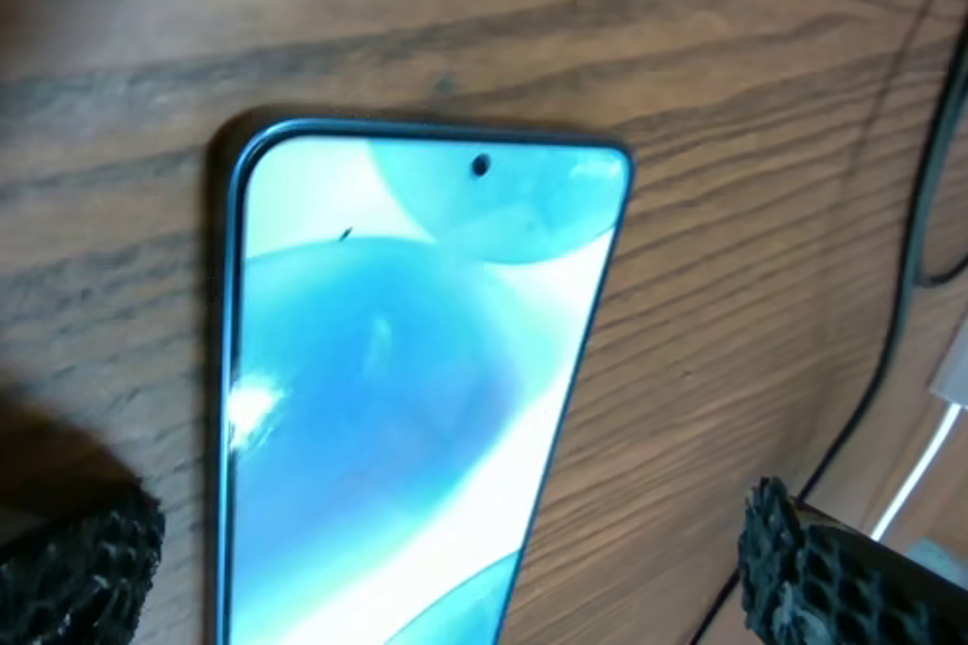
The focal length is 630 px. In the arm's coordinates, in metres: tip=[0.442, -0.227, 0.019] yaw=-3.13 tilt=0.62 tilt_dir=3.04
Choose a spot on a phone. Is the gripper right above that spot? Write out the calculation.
Phone: at (417, 241)
Spot straight below the gripper: (379, 441)
Offset right in the picture ≈ 0.008 m
Offset up in the picture ≈ 0.037 m
Picture right, in the arm's axes = (cos(yaw), sin(yaw)) = (cos(-3.13), sin(-3.13)) = (-1.000, -0.012)
Picture up, in the arm's axes = (-sin(yaw), cos(yaw)) = (0.012, -1.000)
Move = offset right × picture right + offset up × picture up = 0.008 × (-1.000, -0.012) + 0.037 × (0.012, -1.000) = (-0.008, -0.037) m
New position = tip + move = (0.442, -0.227) + (-0.008, -0.037) = (0.434, -0.264) m
Distance to move = √((-0.008)² + (-0.037)²) = 0.038 m
Lined up (within 0.02 m)? 0.038 ≥ 0.02, so no
